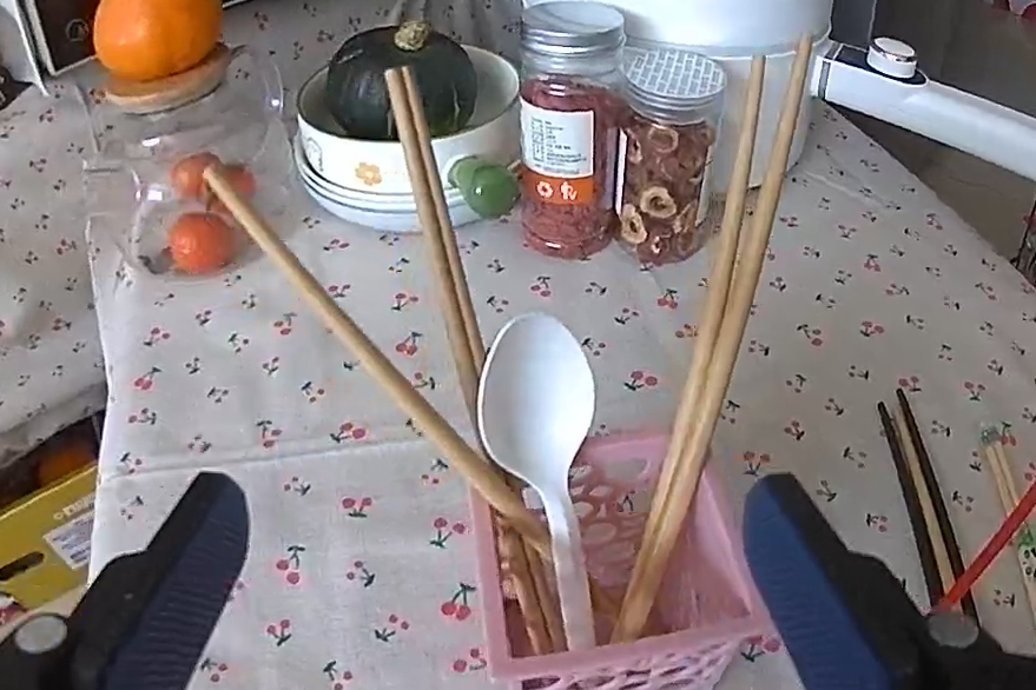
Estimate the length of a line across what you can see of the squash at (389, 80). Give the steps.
True span ≈ 9.8 cm
Opposite edges: (325, 85), (476, 75)
Apparent span = √((476 − 325)² + (85 − 75)²) = 151 px
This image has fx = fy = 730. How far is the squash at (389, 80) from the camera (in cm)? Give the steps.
Distance from the camera = focal length × true span / apparent span = 730 × 9.8 / 151 = 47.4 cm
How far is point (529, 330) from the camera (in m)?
0.20
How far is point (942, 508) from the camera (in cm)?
29.0
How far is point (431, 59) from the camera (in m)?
0.45
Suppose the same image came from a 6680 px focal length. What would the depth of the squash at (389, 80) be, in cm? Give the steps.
Distance from the camera = focal length × true span / apparent span = 6680 × 9.8 / 151 = 433.5 cm
